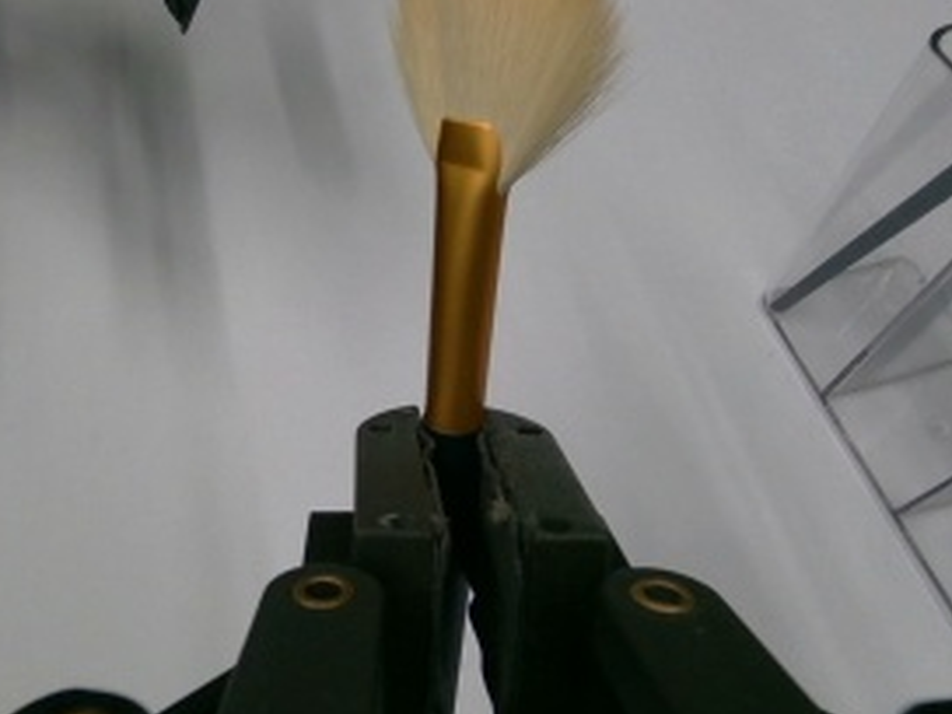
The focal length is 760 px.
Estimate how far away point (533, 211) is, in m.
0.285
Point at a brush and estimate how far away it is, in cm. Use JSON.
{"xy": [509, 54], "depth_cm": 8.3}
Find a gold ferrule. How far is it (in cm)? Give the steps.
Position in the image: (470, 201)
Opposite edges: (458, 433), (474, 125)
Size in pixels = sqrt((474 - 458)^2 + (433 - 125)^2) = 308 px
Physical size: about 3.6 cm
Depth = focal length * physical size / size in pixels = 760 * 3.6 / 308 = 8.9 cm
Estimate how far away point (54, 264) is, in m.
0.292
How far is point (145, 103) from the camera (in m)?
0.328
